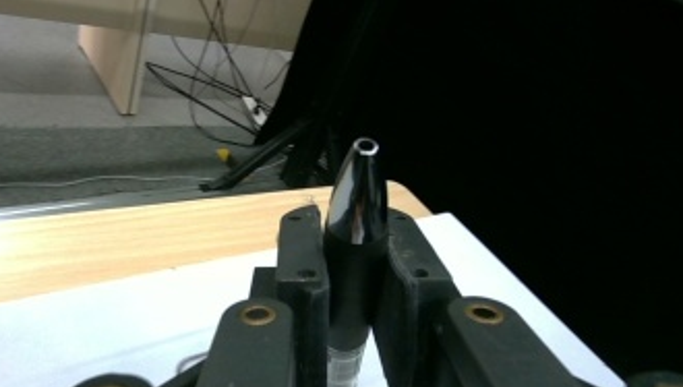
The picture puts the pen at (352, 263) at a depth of 88 mm.
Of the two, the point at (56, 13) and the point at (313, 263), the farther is the point at (56, 13).
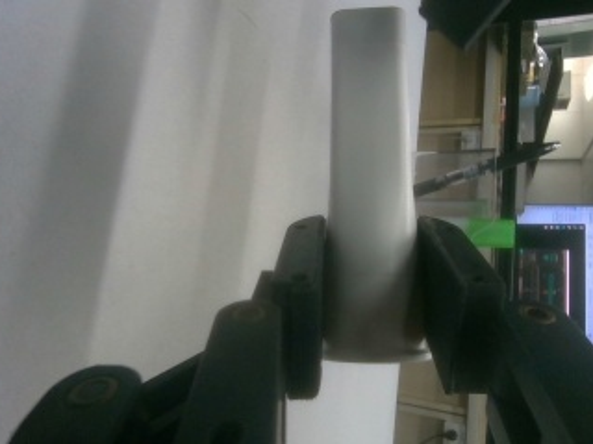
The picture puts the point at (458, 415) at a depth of 1556 mm.
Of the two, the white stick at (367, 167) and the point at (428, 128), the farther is the point at (428, 128).
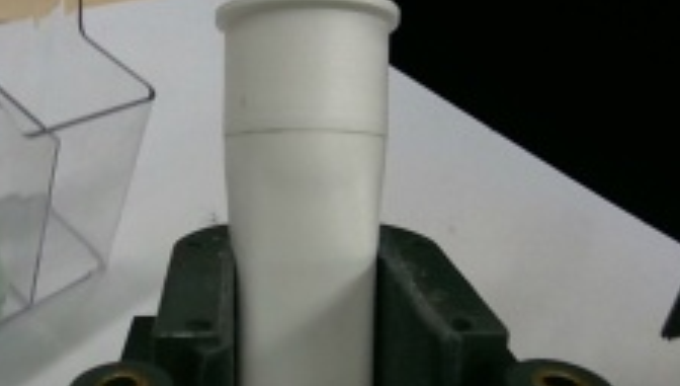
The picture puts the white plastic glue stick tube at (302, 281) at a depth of 82 mm.
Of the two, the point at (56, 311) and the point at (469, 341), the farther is the point at (56, 311).
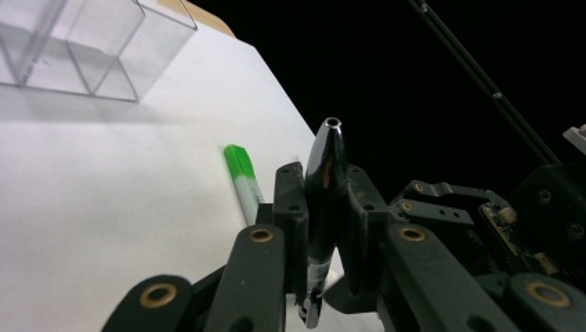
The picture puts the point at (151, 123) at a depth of 257 mm.
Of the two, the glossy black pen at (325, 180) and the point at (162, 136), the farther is the point at (162, 136).
